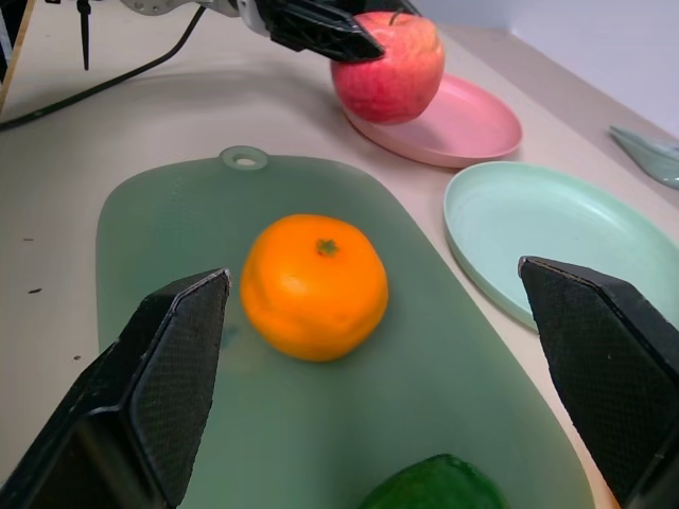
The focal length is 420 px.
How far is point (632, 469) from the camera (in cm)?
6.5
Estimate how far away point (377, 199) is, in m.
0.328
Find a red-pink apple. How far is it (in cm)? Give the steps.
Position in the image: (389, 89)
Opposite edges: (331, 67), (442, 67)
Apparent size = 442 - 331 = 111 px
True size ~ 7.9 cm
Depth = focal length * true size / apparent size = 420 * 7.9 / 111 = 29.9 cm
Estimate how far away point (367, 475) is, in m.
0.185
